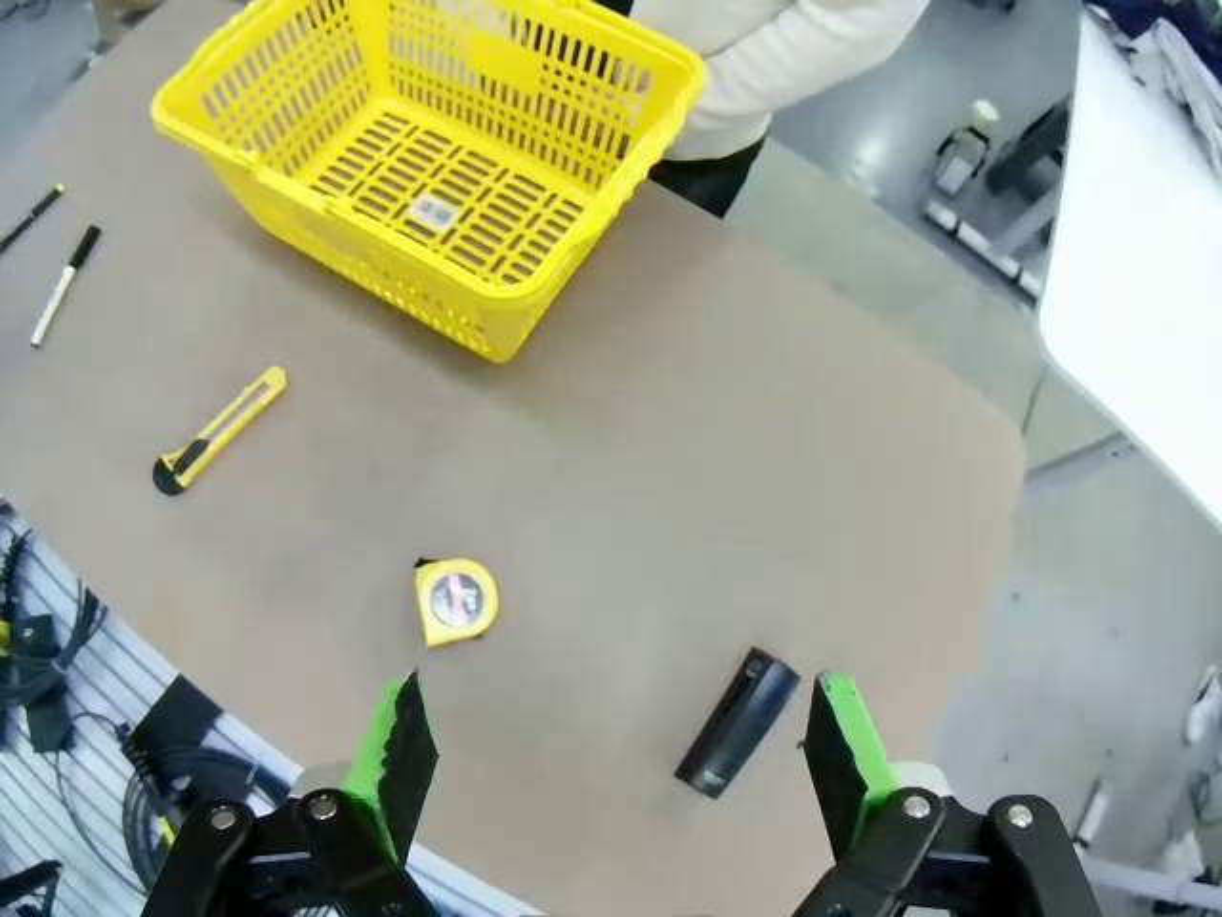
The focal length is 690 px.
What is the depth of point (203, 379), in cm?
52.1
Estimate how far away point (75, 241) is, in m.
0.53
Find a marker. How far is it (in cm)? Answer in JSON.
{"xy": [86, 243], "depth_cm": 52.6}
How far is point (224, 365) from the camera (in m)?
0.53
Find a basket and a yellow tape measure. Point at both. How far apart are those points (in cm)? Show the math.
Basket: pixel (447, 151), depth ≈ 59.8 cm
Yellow tape measure: pixel (455, 591), depth ≈ 48.9 cm
Gap in the image plane ≈ 39.4 cm
Depth gap = 59.8 - 48.9 = 10.9 cm
Total distance = √(gap in the image plane² + depth gap²) = √(39.4² + 10.9²) = 40.9 cm
